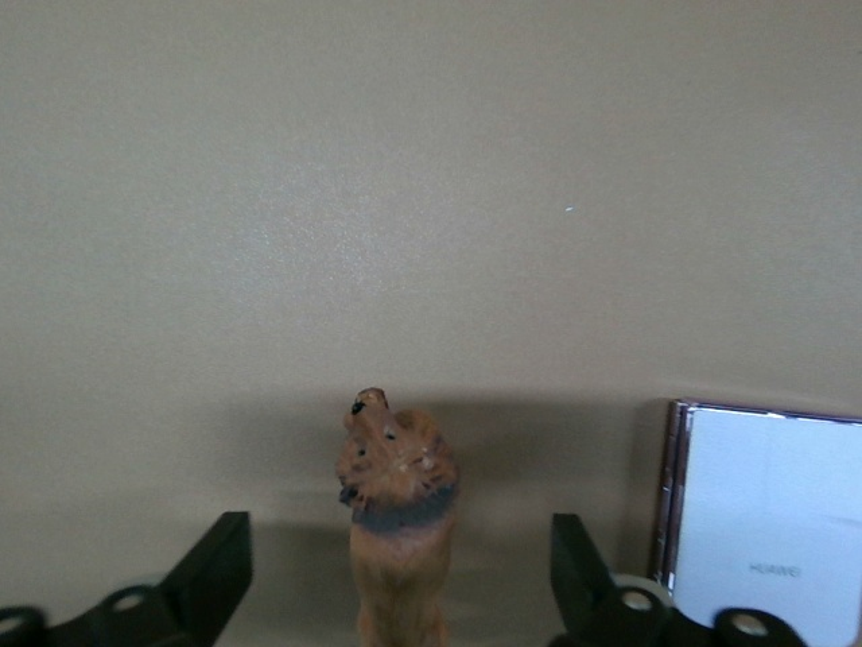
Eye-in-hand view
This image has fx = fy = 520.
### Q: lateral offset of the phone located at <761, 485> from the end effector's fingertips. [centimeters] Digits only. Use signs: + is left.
-13.4

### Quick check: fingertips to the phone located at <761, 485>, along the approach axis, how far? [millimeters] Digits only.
32

